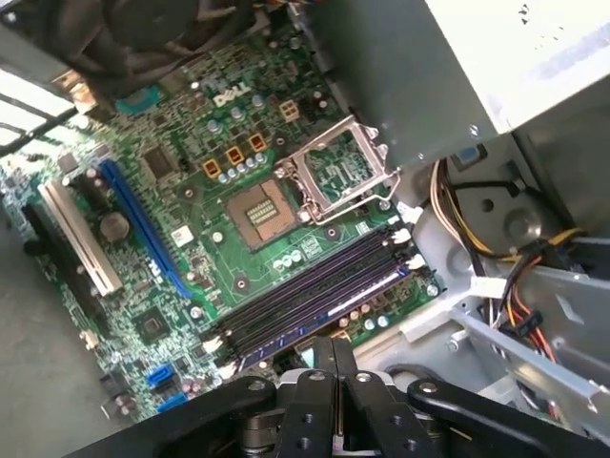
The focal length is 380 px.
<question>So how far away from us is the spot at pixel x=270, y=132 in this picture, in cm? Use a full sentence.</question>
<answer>The spot at pixel x=270, y=132 lies at roughly 26.8cm from the camera.</answer>
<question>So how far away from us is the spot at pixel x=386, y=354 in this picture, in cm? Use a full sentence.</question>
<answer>The spot at pixel x=386, y=354 lies at roughly 29.2cm from the camera.</answer>
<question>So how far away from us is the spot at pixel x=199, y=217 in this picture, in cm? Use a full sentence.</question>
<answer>The spot at pixel x=199, y=217 lies at roughly 26.9cm from the camera.</answer>
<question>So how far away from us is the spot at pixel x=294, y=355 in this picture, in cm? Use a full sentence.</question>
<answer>The spot at pixel x=294, y=355 lies at roughly 27.3cm from the camera.</answer>
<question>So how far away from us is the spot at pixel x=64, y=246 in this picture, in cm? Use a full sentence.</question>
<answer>The spot at pixel x=64, y=246 lies at roughly 25.9cm from the camera.</answer>
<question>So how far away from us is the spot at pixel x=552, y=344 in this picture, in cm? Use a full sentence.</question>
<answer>The spot at pixel x=552, y=344 lies at roughly 26.4cm from the camera.</answer>
